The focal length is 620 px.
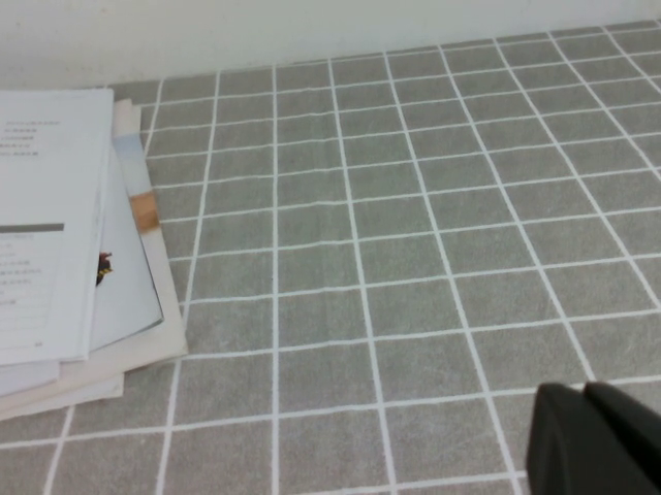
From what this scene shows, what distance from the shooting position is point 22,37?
51.7 cm

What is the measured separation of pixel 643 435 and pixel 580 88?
17.94 inches

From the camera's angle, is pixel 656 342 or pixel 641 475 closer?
pixel 641 475

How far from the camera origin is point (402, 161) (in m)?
0.434

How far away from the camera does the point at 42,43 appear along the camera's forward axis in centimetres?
52.3

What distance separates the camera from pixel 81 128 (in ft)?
1.533

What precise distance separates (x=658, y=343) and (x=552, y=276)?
6.2 centimetres

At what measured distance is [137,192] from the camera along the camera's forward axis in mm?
417

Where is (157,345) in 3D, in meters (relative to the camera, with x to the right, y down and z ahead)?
(-0.086, 0.043, 0.317)

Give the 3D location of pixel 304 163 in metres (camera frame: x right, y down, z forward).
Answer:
(-0.017, -0.069, 0.440)

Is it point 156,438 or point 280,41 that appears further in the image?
point 280,41

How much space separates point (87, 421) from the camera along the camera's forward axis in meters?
0.294

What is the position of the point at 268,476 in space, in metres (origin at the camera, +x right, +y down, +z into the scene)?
(-0.026, 0.093, 0.270)

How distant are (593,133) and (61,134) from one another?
1.250ft

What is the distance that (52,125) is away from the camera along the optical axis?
1.532ft

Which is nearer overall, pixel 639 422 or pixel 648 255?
pixel 639 422

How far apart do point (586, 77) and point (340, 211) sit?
25.2 centimetres

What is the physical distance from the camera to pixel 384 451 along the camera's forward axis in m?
0.275

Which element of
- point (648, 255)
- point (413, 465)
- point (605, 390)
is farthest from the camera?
point (648, 255)

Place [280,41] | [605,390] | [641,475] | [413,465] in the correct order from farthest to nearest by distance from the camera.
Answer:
[280,41] → [413,465] → [605,390] → [641,475]

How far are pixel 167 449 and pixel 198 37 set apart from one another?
374 millimetres

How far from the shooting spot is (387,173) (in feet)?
1.395

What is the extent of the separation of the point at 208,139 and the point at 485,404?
291 mm
